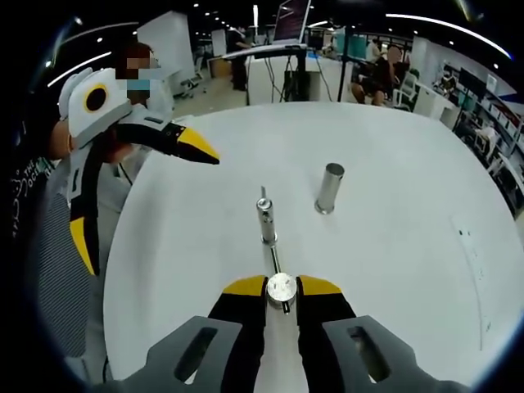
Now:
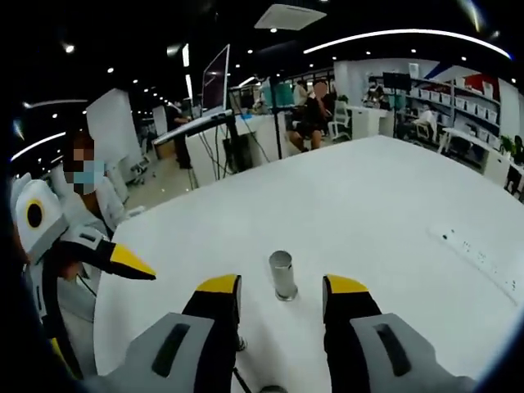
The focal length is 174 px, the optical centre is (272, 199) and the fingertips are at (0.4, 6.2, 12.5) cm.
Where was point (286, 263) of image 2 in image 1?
[339, 173]
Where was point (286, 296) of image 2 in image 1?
[323, 209]
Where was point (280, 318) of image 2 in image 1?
[312, 227]
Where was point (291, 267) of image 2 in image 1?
[341, 179]
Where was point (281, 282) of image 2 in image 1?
[325, 193]
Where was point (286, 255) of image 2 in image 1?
[340, 168]
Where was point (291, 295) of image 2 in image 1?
[327, 209]
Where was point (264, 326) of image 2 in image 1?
[296, 229]
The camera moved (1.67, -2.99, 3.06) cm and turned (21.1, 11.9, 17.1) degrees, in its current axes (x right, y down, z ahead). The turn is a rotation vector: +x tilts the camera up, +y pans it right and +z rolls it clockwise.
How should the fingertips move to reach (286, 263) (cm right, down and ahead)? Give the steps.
In image 1: (339, 173)
Lens distortion: too large to triangulate
Depth by eye ≈ 13.6 cm
Right of the camera ≈ 1.1 cm
Down from the camera ≈ 5.2 cm
Offset = (right, down, depth) − fingertips = (1.1, 5.2, 13.6) − (0.4, 6.2, 12.5) = (0.7, -1.0, 1.1) cm
If I closed now, would that point be between the fingertips? maybe
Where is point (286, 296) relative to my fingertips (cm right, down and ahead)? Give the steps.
In image 1: (323, 209)
Lens distortion: too large to triangulate
Depth by eye ≈ 16.2 cm
Right of the camera ≈ 1.4 cm
Down from the camera ≈ 10.2 cm
Offset = (right, down, depth) − fingertips = (1.4, 10.2, 16.2) − (0.4, 6.2, 12.5) = (1.0, 4.0, 3.7) cm
If I closed now, would that point be between the fingertips? no
